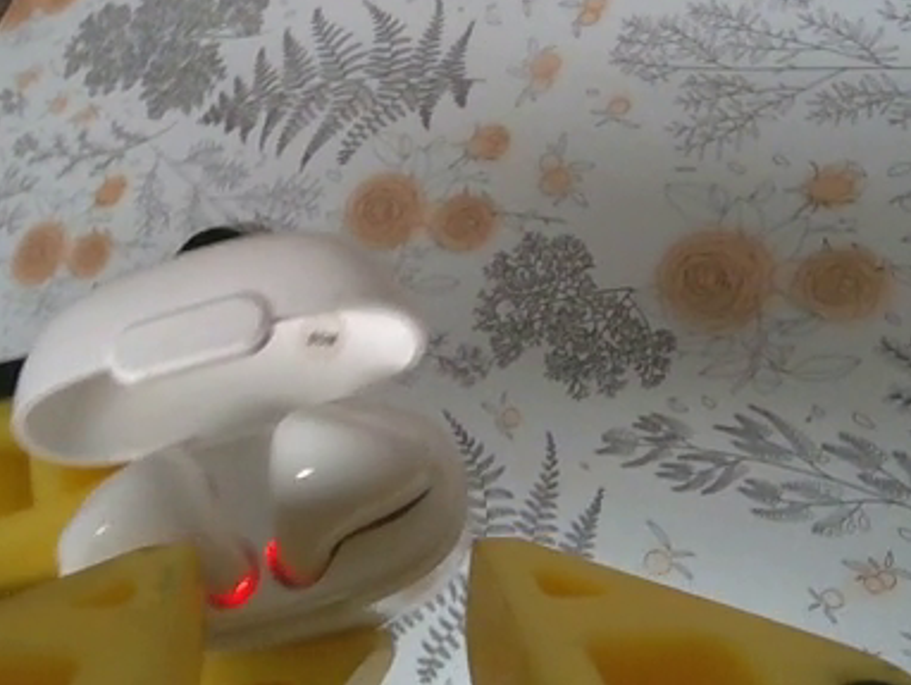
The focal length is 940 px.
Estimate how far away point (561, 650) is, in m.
0.068
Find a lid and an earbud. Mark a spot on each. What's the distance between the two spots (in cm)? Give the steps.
Lid: at (253, 328), depth ~ 9.1 cm
Earbud: at (344, 471), depth ~ 9.4 cm
Offset in the image plane ~ 1.7 cm
Depth offset = 9.4 - 9.1 = 0.3 cm
Straight-line distance = sqrt(offset in the image plane**2 + depth offset**2) = sqrt(1.7**2 + 0.3**2) = 1.7 cm
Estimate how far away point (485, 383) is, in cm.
37.1
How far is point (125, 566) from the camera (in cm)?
8.4
